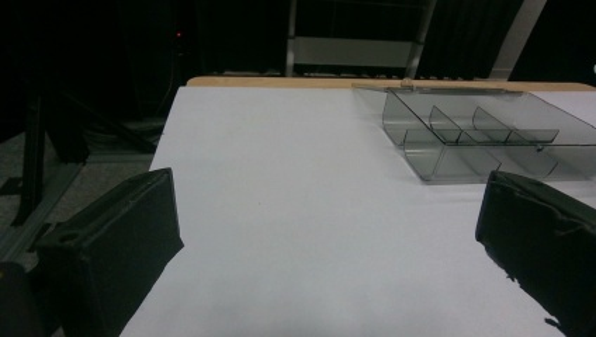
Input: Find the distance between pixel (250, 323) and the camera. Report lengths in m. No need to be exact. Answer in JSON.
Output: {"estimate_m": 0.16}
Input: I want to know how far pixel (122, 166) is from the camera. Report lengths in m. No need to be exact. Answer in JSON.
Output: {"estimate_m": 1.22}
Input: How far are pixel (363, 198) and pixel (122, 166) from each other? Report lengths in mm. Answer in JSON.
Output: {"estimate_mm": 1233}
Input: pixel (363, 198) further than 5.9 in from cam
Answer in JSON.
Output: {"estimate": true}
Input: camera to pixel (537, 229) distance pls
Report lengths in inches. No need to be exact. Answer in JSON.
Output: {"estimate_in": 3}
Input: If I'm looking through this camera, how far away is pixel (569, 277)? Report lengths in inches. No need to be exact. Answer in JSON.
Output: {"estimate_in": 3}
